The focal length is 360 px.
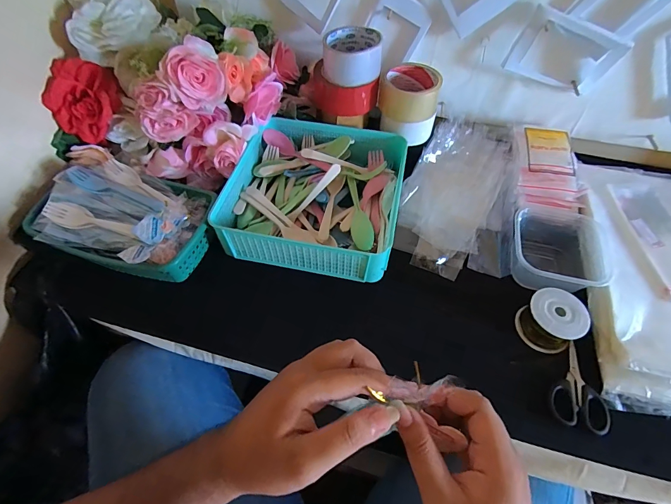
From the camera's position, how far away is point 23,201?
521 millimetres

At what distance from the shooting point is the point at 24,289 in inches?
19.93

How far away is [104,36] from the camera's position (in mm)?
497

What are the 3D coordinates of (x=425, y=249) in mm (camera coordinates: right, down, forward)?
(136, -4, 539)

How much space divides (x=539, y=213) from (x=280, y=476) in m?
0.529

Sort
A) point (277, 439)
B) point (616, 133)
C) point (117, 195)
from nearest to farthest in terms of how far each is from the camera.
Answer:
point (277, 439) < point (117, 195) < point (616, 133)

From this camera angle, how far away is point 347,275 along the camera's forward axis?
0.505 m

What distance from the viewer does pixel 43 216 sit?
0.483 meters

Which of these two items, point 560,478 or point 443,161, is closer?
point 560,478

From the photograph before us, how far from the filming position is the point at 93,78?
51.8 cm

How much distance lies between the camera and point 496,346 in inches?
19.27

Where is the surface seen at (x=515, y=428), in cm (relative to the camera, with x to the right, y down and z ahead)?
(22.4, 22.0, 44.9)

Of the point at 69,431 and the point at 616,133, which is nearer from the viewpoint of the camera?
the point at 69,431

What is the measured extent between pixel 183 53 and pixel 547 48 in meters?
0.528

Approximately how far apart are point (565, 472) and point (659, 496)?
92 mm

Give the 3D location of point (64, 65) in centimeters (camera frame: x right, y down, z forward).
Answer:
(-38.0, -26.1, 50.6)

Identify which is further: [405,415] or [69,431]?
[69,431]

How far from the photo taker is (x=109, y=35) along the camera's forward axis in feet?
1.627

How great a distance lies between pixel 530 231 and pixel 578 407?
0.255m

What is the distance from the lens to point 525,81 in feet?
1.966

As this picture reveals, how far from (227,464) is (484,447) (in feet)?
0.555

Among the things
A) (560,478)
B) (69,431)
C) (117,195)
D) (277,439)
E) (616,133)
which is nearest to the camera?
(277,439)

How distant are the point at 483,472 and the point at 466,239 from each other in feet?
1.238
